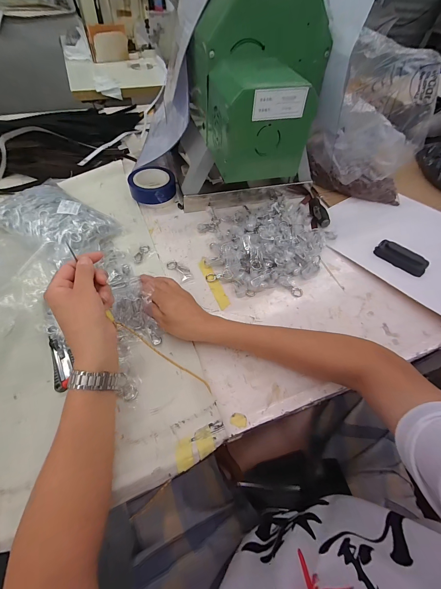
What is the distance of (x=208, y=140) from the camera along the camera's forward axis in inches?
21.81

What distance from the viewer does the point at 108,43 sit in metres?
1.29

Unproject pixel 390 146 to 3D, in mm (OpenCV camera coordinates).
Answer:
(410, -358, 622)

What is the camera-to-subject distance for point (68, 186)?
0.68 meters

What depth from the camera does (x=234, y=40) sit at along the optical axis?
44.1 centimetres

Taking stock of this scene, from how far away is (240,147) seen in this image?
1.443 feet

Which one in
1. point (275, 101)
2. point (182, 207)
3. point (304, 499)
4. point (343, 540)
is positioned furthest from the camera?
point (182, 207)

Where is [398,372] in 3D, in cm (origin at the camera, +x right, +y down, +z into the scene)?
(22.6, 9.8, 32.7)

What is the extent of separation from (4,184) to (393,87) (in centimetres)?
103.6

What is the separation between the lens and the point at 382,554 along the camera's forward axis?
224 millimetres

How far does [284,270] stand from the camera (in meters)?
0.56

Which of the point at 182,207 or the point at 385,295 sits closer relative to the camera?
the point at 385,295

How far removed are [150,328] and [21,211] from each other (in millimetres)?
396

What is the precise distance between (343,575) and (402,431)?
0.14 metres

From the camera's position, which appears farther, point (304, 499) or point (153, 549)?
point (304, 499)

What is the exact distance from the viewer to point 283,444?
0.71 m

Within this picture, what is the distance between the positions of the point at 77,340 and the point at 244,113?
16.21 inches

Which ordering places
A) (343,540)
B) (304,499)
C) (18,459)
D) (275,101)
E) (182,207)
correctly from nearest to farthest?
(343,540) → (18,459) → (275,101) → (304,499) → (182,207)

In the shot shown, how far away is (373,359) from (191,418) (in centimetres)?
27.1

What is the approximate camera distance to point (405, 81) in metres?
0.62

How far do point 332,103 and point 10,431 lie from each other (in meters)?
0.80

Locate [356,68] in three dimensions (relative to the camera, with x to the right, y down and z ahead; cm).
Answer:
(35.0, -58.2, 66.3)

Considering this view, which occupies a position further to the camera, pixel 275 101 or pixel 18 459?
pixel 275 101
